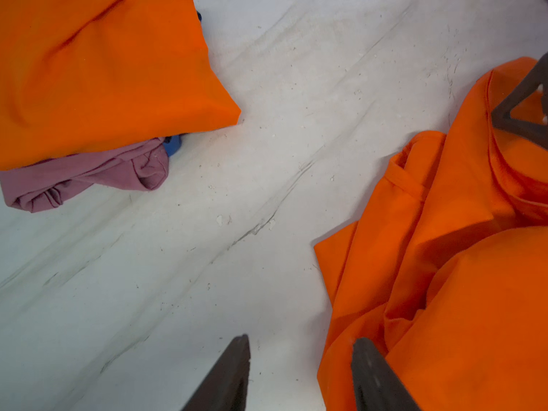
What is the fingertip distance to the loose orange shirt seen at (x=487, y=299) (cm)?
I'd put it at 12.6 cm.
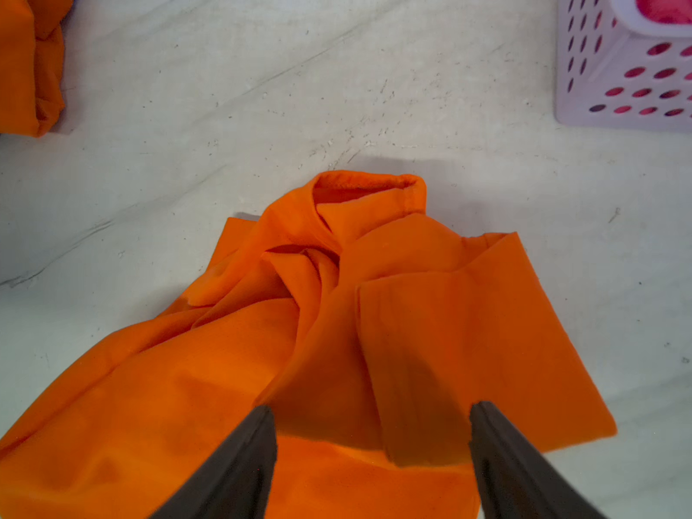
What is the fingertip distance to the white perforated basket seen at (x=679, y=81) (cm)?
I'd put it at 22.3 cm.
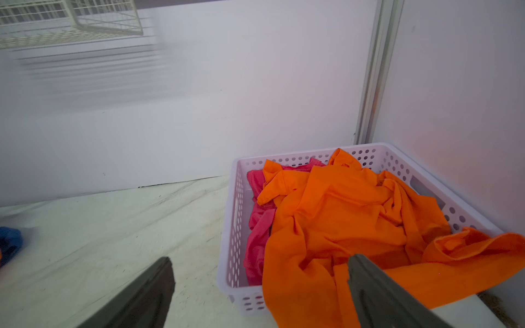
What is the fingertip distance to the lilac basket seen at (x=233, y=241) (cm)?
I'd put it at 18.3 cm.
